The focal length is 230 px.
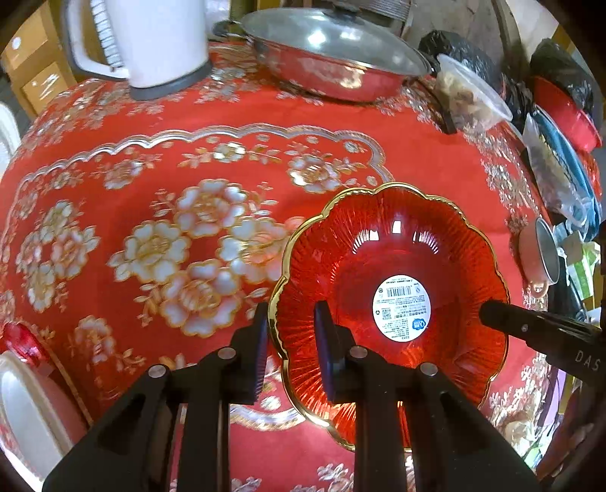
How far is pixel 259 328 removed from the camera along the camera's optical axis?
0.095m

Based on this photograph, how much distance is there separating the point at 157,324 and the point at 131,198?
119 mm

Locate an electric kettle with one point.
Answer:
[152, 42]

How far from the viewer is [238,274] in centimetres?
16.9

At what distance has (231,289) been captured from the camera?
16.5cm

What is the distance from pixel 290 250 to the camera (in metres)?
0.117

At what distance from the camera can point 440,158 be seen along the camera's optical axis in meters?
0.246

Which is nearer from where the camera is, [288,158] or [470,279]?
[470,279]

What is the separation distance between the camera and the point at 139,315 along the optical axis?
14.9 centimetres

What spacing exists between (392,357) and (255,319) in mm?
87

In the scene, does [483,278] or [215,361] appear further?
[483,278]

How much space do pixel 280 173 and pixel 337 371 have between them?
0.173m

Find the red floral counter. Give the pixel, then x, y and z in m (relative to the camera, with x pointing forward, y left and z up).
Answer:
(159, 235), at (0.172, 0.109, 0.011)

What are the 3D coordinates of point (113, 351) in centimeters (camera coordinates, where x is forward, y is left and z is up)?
(13.5, 14.5, -8.3)

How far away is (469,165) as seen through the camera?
255 mm

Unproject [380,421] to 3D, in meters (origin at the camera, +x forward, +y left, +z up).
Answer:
(0.046, -0.024, -0.046)

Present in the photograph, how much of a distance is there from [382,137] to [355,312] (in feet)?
0.696

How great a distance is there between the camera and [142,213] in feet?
0.578

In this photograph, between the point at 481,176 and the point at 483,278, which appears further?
the point at 481,176
